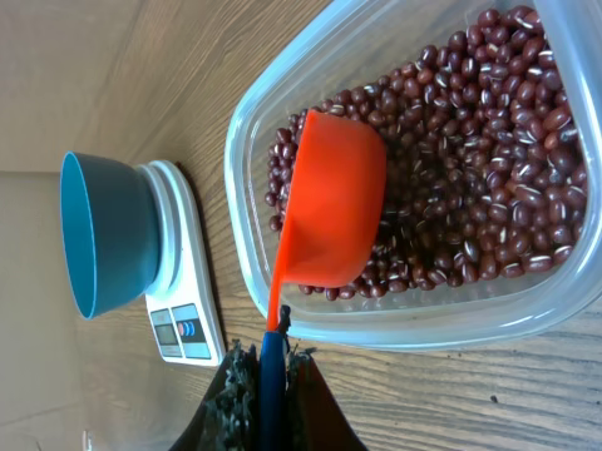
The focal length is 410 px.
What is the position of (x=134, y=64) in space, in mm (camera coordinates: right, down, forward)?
(-222, -216, 532)

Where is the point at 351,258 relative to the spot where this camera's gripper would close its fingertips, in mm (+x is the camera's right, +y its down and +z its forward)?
(21, -24, 38)

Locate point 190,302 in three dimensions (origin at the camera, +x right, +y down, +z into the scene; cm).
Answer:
(-10.7, 7.4, 38.8)

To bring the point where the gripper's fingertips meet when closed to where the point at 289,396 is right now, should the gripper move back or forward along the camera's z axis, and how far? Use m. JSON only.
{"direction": "back", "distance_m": 0.019}

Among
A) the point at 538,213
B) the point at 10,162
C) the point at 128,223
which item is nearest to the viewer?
the point at 538,213

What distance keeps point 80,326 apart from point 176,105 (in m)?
0.79

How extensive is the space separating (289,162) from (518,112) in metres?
0.10

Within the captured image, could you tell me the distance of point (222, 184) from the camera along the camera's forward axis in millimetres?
364

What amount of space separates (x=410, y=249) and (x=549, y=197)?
0.05 m

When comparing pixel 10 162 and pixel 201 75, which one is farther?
pixel 10 162

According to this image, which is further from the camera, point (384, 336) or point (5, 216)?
point (5, 216)

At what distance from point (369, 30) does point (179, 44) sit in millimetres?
329

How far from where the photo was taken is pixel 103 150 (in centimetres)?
69.0

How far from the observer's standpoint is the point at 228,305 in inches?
14.66

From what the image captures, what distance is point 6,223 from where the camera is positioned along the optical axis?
997 mm

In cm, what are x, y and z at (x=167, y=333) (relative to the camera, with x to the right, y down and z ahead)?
(-15.0, 12.2, 45.1)

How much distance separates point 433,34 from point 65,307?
117.3cm

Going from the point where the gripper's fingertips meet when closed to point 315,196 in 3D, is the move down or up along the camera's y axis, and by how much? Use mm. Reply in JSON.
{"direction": "up", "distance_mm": 43}

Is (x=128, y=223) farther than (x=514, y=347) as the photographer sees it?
Yes

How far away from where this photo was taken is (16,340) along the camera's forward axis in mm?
973

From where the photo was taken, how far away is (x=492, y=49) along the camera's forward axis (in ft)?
0.47

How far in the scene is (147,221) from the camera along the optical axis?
0.37 metres

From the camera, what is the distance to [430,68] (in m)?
0.16

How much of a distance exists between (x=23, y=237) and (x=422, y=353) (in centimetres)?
112.4

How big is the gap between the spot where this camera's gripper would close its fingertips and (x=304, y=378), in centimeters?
2.0

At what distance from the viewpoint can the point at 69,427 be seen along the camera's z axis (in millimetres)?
1025

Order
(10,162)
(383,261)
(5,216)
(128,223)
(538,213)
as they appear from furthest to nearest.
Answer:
(5,216) → (10,162) → (128,223) → (383,261) → (538,213)
